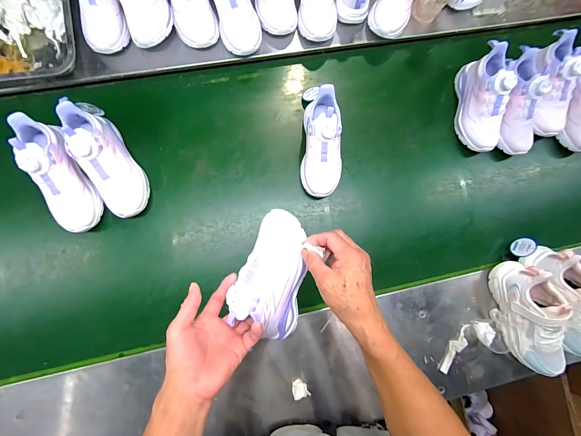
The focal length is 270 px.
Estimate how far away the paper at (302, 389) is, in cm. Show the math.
Edge pixels: (295, 379), (303, 398)
Real size across the line of sight ≈ 4.0 cm
Size in the image = √((303 − 295)² + (398 − 379)²) = 21 px
Distance = focal length × real size ÷ size in the image = 270 × 4.0 ÷ 21 = 51.4 cm
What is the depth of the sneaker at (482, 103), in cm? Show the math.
Edge pixels: (505, 40), (469, 149)
Real size across the line of sight ≈ 26.1 cm
Size in the image = √((505 − 469)² + (149 − 40)²) = 115 px
Distance = focal length × real size ÷ size in the image = 270 × 26.1 ÷ 115 = 61.3 cm
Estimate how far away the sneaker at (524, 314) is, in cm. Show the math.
Edge pixels: (503, 261), (563, 372)
Real size across the line of sight ≈ 25.6 cm
Size in the image = √((563 − 503)² + (372 − 261)²) = 126 px
Distance = focal length × real size ÷ size in the image = 270 × 25.6 ÷ 126 = 54.9 cm
